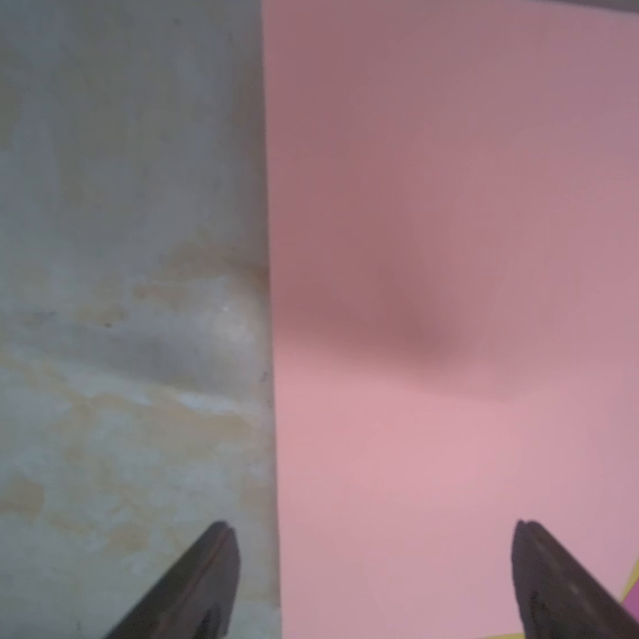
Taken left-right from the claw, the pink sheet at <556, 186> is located 0.047 m right.
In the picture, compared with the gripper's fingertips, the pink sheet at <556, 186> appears higher.
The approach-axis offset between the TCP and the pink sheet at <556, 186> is 0.034 m.
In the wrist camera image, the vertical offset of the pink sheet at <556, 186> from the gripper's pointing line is 0.073 m up.
